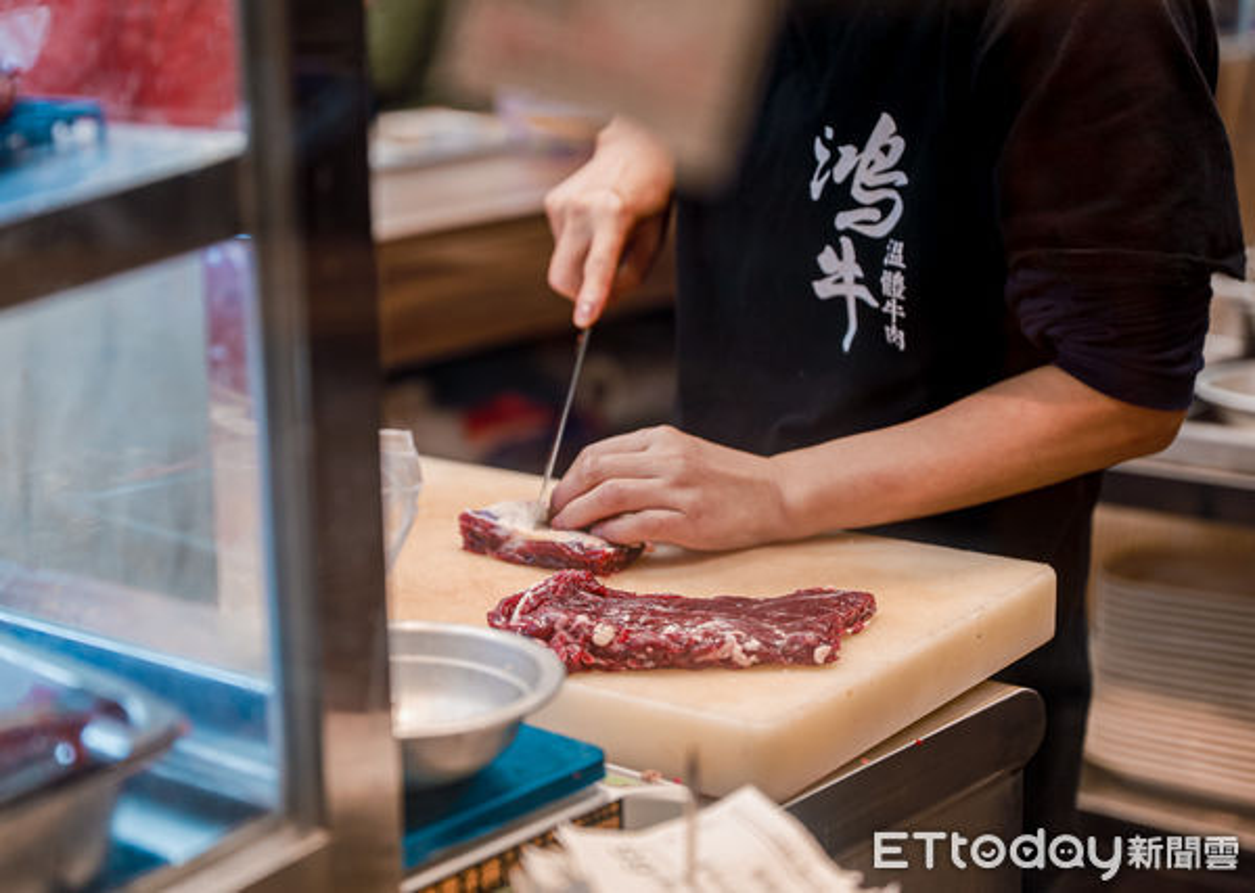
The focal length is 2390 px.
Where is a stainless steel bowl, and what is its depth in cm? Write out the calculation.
Pixel: (463, 695)
Endpoints: (400, 741), (536, 643)
Size in pixels = √((536 − 400)² + (741 − 643)²) = 168 px
True size ≈ 8.6 cm
Distance = focal length × true size ÷ size in pixels = 2390 × 8.6 ÷ 168 = 122.3 cm
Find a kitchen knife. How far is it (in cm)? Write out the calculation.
Pixel: (561, 429)
Endpoints: (538, 525), (586, 329)
Size in pixels = √((586 − 538)² + (525 − 329)²) = 202 px
True size ≈ 13.7 cm
Distance = focal length × true size ÷ size in pixels = 2390 × 13.7 ÷ 202 = 162.1 cm
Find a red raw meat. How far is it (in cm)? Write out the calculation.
Pixel: (680, 626)
Endpoints: (488, 622), (860, 626)
Size in pixels = √((860 − 488)² + (626 − 622)²) = 372 px
True size ≈ 21.7 cm
Distance = focal length × true size ÷ size in pixels = 2390 × 21.7 ÷ 372 = 139.4 cm
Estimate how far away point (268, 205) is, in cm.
101.6
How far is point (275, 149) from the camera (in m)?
1.01
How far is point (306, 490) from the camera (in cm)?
104.4
